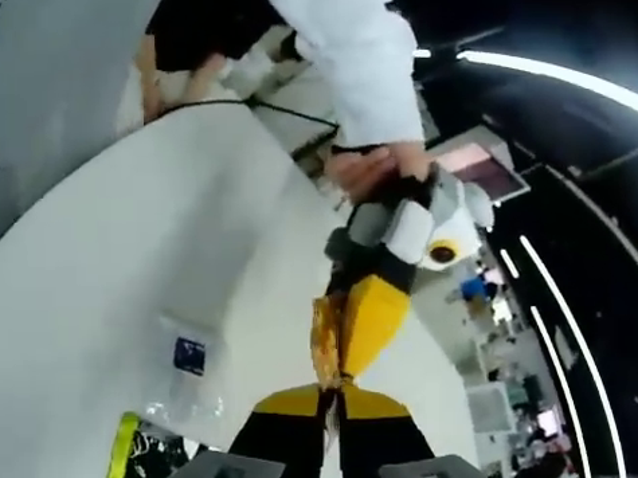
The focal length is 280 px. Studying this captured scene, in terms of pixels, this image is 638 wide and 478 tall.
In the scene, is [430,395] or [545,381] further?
[545,381]

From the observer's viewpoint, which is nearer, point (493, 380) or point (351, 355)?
point (351, 355)

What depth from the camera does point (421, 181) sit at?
18.6 cm

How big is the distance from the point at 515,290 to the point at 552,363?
1.416 meters

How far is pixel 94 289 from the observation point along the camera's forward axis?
0.125m

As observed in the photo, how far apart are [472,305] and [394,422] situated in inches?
116.63

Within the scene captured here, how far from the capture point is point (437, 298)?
8.761ft

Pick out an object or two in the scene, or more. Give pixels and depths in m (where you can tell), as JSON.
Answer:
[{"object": "white mesh chair", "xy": [20, 81]}, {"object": "blue label", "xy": [188, 356], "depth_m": 0.160}]

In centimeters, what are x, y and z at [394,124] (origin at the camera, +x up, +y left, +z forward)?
(9.3, -6.0, 21.1)

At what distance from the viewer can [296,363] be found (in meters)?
0.244

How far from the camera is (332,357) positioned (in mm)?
118

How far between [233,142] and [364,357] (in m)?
0.300

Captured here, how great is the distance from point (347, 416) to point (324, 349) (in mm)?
43

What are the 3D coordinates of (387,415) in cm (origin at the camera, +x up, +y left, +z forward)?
(-5.6, -2.1, 7.6)

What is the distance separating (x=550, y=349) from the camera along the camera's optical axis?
3.042 m

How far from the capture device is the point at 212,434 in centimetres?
14.0

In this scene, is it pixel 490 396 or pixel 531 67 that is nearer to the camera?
pixel 490 396

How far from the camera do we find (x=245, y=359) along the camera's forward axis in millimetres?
199
